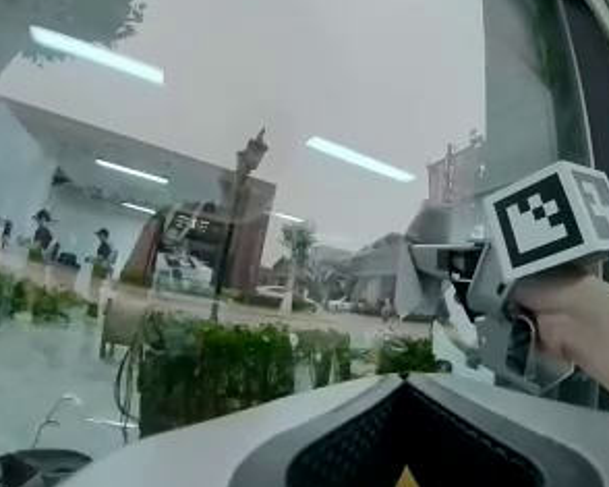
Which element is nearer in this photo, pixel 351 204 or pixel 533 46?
pixel 351 204

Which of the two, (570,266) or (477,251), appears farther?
(477,251)

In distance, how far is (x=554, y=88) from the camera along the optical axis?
30.71 inches

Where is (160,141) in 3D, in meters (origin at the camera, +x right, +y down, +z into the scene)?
(-0.232, -0.155, 0.486)

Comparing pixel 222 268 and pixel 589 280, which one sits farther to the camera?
pixel 222 268

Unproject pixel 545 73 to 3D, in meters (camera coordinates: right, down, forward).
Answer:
(0.835, -0.627, 0.808)

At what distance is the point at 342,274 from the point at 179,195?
11.91 inches

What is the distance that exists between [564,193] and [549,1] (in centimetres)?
141.2

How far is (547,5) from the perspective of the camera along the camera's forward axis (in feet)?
2.659

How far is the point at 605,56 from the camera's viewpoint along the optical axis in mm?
608

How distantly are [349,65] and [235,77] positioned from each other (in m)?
0.243

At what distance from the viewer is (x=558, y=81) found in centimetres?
76.2

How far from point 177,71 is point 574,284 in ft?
1.998

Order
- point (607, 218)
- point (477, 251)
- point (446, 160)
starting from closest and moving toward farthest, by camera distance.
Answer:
point (607, 218) → point (477, 251) → point (446, 160)

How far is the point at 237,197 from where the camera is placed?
52.2 cm

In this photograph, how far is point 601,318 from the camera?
0.140 metres

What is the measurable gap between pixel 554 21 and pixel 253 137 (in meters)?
1.245

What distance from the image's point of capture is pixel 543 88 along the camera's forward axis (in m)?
0.814

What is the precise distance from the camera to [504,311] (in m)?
0.188

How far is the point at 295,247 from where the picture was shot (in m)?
0.544

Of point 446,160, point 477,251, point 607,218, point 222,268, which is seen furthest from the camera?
point 446,160

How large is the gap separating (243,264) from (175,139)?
0.225 meters

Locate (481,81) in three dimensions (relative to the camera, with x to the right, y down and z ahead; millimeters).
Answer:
(488, -474, 732)
